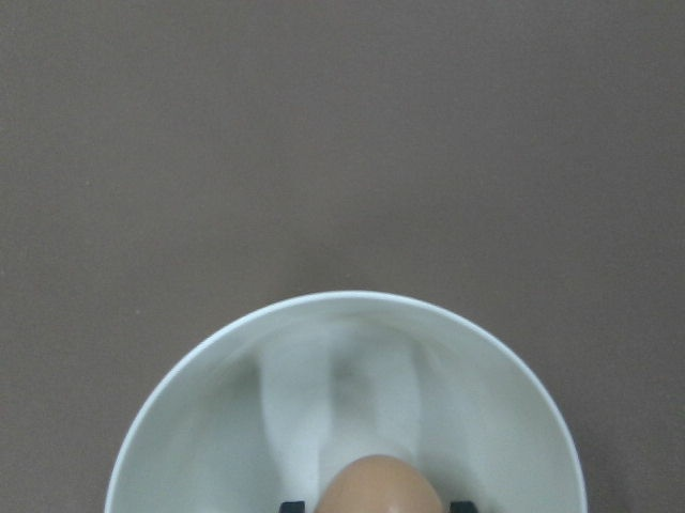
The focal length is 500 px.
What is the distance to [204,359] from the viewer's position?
0.13 m

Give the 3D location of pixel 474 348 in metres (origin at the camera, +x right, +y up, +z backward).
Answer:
(0.036, -0.025, -0.137)

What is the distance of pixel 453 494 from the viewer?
0.534 ft

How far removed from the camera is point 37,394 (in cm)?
16.2

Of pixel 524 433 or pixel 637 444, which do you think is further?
pixel 637 444

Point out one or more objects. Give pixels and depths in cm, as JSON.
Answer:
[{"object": "egg", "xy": [379, 485], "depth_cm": 14.7}]

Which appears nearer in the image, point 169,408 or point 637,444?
point 169,408

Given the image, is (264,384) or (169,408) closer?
(169,408)

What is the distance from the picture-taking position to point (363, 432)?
166mm

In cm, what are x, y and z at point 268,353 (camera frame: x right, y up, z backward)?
(-2.4, -3.1, -16.3)

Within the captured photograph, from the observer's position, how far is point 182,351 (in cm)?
16.5

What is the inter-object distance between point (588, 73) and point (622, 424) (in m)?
0.12

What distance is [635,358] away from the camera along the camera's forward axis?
0.577 ft

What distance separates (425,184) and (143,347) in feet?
0.36

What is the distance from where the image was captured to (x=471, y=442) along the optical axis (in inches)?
6.35

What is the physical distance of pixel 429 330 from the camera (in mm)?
147

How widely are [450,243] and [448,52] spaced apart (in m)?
0.07

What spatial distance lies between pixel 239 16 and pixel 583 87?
0.403 feet
